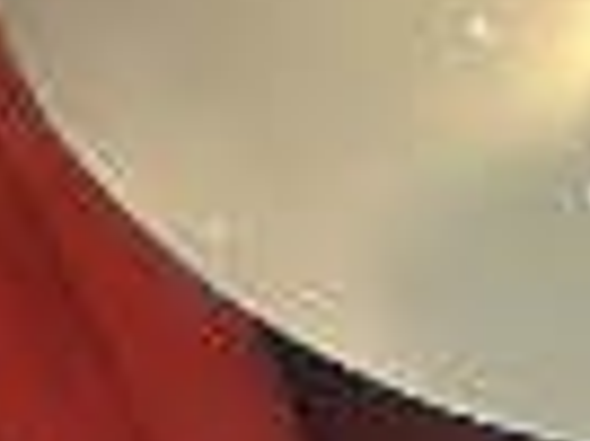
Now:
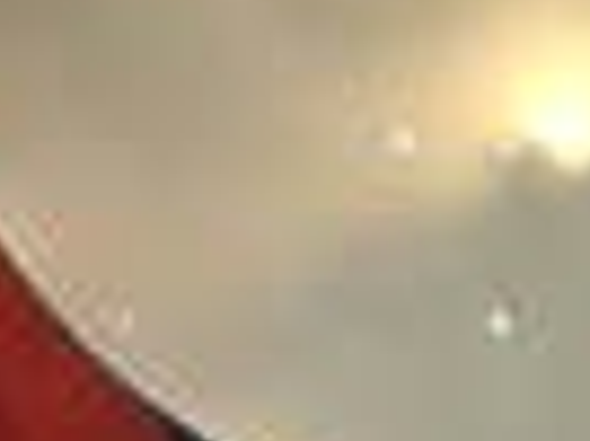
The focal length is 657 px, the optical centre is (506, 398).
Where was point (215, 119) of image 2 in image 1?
[299, 29]
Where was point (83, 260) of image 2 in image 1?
[178, 185]
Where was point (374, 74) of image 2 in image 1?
out of view
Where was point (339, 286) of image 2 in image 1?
[438, 186]
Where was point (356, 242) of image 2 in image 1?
[453, 138]
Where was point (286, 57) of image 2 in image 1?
out of view
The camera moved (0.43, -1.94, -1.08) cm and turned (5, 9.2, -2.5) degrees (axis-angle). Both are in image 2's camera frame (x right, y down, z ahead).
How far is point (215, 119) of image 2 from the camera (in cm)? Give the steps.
Match in image 1: (299, 29)
Lens distortion: too large to triangulate
Depth by eye: about 26.4 cm
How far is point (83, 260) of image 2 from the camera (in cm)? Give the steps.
Match in image 1: (178, 185)
Lens distortion: too large to triangulate
Depth by eye: about 27.8 cm
